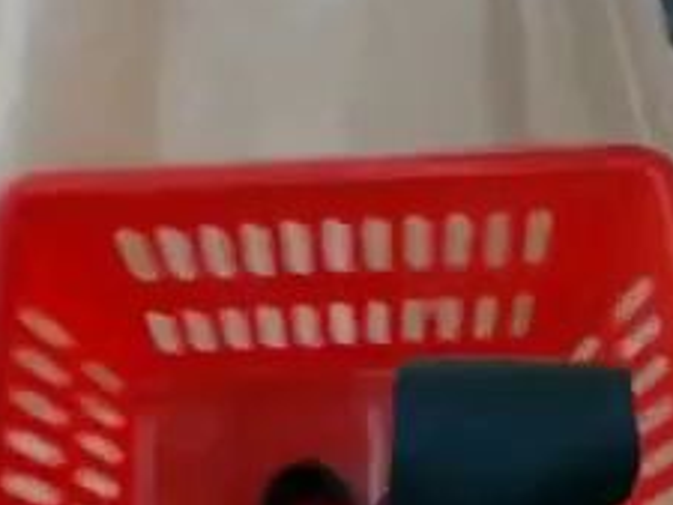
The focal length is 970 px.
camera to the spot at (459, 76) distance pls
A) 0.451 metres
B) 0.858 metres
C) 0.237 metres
C
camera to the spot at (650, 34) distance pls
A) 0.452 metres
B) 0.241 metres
B
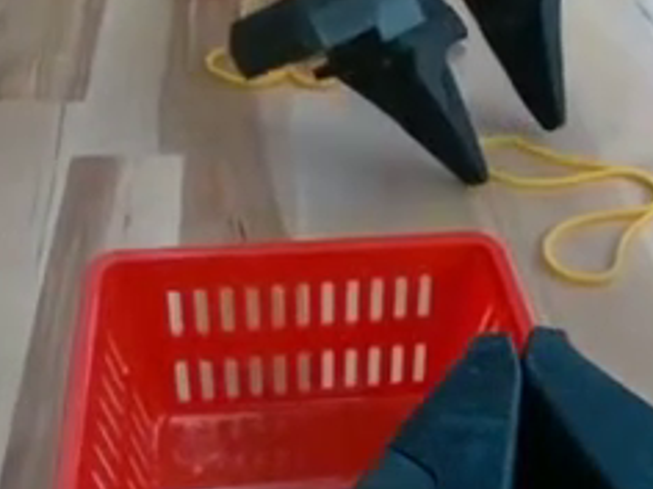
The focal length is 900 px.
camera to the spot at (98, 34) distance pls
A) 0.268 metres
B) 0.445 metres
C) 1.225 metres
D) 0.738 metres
B
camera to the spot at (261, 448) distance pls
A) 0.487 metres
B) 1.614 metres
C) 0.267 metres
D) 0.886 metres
C
